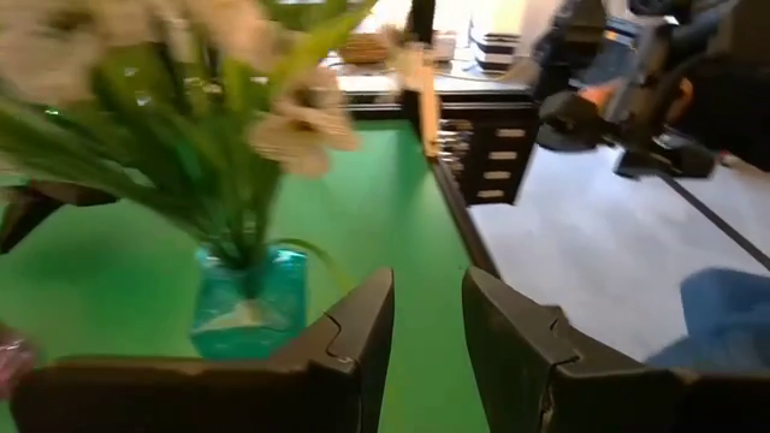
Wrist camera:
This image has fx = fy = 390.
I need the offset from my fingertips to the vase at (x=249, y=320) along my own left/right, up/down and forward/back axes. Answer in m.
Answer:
0.090 left; 0.075 down; 0.094 forward
